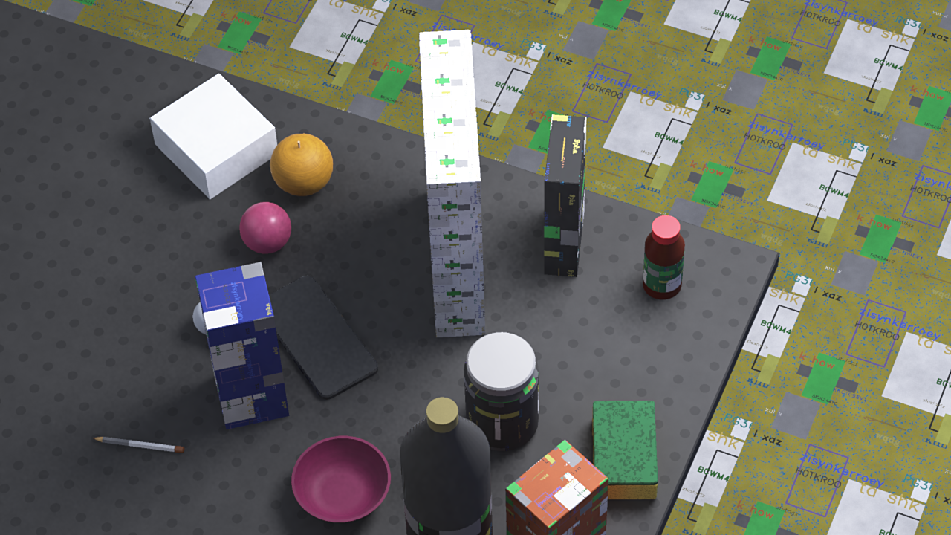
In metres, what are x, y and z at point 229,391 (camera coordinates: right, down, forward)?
(-0.261, 0.132, 2.724)

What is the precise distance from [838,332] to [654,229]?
38.38 inches

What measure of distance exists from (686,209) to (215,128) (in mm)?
1070

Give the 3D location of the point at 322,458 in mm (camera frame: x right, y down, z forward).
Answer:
(-164, 205, 2743)

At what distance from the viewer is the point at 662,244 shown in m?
2.792

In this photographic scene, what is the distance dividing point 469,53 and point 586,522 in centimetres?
50.9

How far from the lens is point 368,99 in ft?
12.990

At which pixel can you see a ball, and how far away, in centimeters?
(265, 227), 287.1 centimeters

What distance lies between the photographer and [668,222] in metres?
2.793

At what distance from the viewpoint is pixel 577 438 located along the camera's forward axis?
276.7cm

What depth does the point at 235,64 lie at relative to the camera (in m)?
4.005

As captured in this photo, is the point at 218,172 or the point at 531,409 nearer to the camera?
the point at 531,409

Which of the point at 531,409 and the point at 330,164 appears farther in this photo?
the point at 330,164

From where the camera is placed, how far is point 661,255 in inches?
110.33

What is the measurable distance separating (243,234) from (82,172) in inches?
9.21

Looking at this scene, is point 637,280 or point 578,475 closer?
point 578,475

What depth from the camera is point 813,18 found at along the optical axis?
13.229 ft

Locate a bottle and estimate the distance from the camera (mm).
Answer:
[663,259], 2805 mm

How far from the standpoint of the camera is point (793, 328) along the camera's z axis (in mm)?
3701
